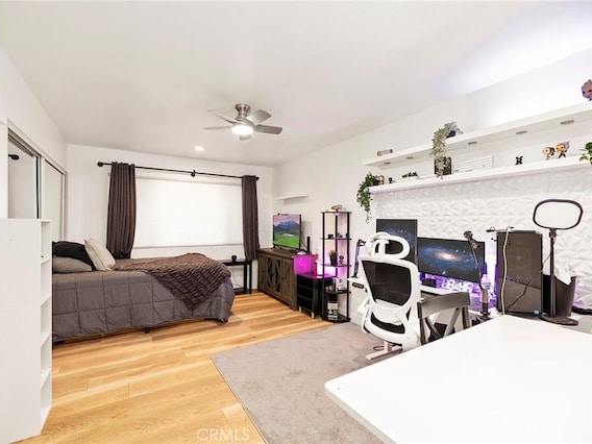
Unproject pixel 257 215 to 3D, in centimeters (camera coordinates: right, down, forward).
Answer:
(-75, -13, 569)

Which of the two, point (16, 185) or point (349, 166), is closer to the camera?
point (16, 185)

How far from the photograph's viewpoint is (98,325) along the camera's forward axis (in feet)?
10.1

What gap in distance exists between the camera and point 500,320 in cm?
166

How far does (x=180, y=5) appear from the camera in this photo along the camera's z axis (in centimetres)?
153

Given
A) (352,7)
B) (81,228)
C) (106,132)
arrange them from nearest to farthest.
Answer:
1. (352,7)
2. (106,132)
3. (81,228)

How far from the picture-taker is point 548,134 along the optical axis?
2195mm

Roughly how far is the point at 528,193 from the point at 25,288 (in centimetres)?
360

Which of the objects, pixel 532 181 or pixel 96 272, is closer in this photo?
pixel 532 181

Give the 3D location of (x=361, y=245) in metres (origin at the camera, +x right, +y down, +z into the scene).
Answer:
(0.83, 0.30, 3.73)

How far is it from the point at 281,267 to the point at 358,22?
369 centimetres

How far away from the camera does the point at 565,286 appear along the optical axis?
1.89 meters

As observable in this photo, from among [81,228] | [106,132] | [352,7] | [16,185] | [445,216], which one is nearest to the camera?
[352,7]

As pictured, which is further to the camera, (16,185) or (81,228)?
(81,228)

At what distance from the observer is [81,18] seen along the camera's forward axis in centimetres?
162

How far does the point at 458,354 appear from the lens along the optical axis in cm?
117

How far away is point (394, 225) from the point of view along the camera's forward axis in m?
3.33

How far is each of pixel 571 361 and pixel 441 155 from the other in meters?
1.91

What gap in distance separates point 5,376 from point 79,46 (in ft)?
6.95

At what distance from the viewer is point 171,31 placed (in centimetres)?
174

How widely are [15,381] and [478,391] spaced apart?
2.47 metres

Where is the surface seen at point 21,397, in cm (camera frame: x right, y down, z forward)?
(-169, 108, 175)

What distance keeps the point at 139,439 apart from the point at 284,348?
151 cm
